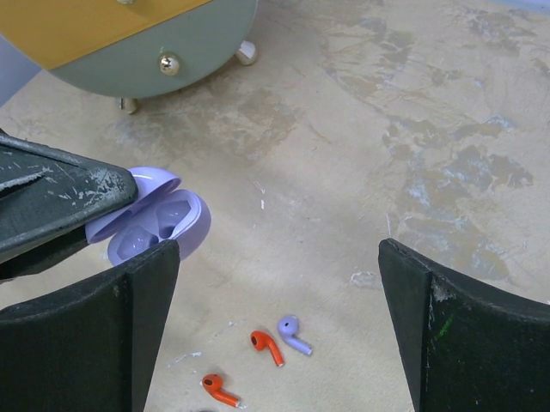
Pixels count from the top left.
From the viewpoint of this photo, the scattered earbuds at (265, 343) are 26.0 centimeters away.
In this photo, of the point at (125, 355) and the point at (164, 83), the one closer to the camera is the point at (125, 355).
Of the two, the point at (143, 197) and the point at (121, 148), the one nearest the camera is the point at (143, 197).
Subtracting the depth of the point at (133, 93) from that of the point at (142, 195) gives -22.4 centimeters.
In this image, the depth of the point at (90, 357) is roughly 8.1 centimeters.
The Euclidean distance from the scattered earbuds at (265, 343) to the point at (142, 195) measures 17.0 centimeters.
